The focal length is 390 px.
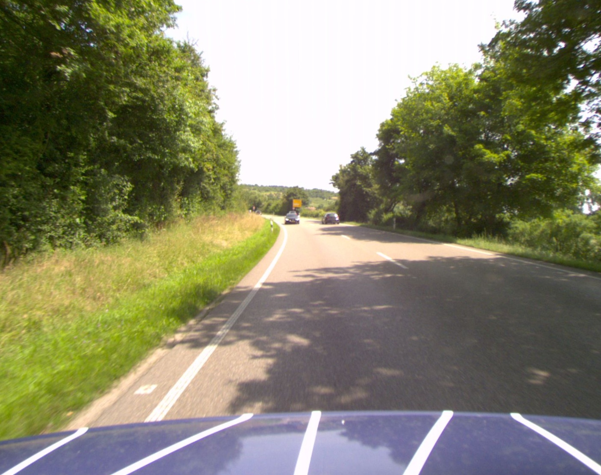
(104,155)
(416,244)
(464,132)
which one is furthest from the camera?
(464,132)

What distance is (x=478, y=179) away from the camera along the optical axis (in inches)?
839

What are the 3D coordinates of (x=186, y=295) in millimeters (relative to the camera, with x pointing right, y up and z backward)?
(-2140, -1090, -7546)

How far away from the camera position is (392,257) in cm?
1354

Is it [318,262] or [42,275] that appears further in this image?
[318,262]

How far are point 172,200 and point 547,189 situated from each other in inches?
696

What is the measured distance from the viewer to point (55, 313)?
6.53 meters

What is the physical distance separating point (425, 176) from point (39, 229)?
780 inches

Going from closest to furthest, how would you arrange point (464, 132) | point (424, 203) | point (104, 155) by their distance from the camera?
point (104, 155), point (464, 132), point (424, 203)

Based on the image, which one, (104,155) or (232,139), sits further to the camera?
(232,139)

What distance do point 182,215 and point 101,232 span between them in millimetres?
7433

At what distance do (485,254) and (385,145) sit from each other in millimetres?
19224

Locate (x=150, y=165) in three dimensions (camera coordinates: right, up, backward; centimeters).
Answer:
(-559, 270, -1476)

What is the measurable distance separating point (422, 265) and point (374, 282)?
3078 mm

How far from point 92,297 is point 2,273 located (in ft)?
7.42

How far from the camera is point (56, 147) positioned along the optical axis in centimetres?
1256

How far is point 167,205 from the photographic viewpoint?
60.1 ft

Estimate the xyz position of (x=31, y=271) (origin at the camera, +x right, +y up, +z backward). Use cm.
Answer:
(-595, -73, -895)

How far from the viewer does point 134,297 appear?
344 inches

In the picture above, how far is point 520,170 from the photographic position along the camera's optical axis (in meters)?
17.7

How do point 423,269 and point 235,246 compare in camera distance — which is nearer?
point 423,269

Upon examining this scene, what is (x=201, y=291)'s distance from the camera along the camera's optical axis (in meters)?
7.71

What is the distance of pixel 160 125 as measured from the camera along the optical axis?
1419 centimetres
